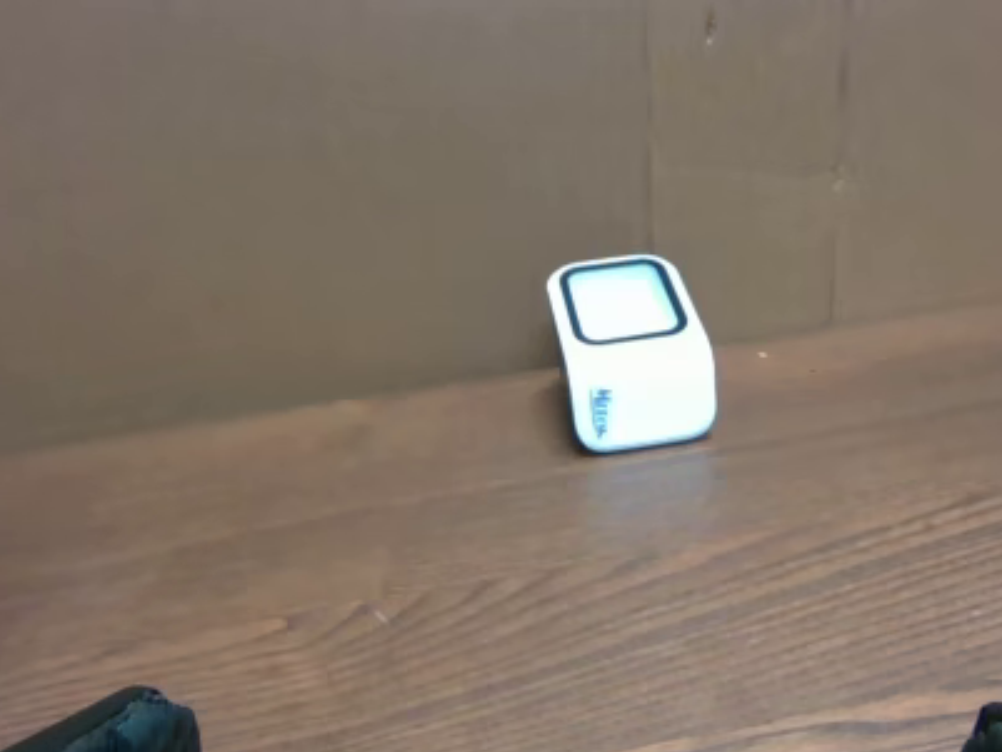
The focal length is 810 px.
Input: What does the scanner measure across? No need to be exact. Tell me briefly.
Output: Around 0.09 m, I'd say.
Input: Depth reading at the scanner? No need to be exact. Tell me briefly.
Output: The scanner sits about 0.49 m away.
